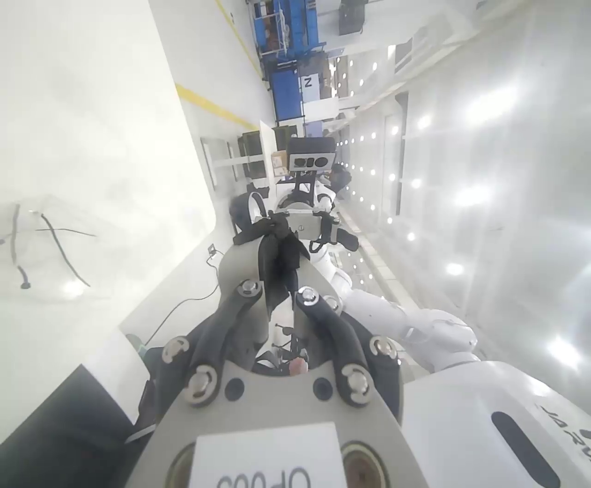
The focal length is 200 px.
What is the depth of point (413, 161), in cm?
509.4
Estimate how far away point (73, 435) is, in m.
0.482
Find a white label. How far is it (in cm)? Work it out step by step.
Location: (302, 456)
Opposite edges: (194, 455), (340, 455)
Size in pixels = 340 − 194 = 146 px
Actual size ≈ 3.4 cm
Distance = focal length × actual size ÷ size in pixels = 200 × 3.4 ÷ 146 = 4.7 cm
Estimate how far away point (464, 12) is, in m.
3.466
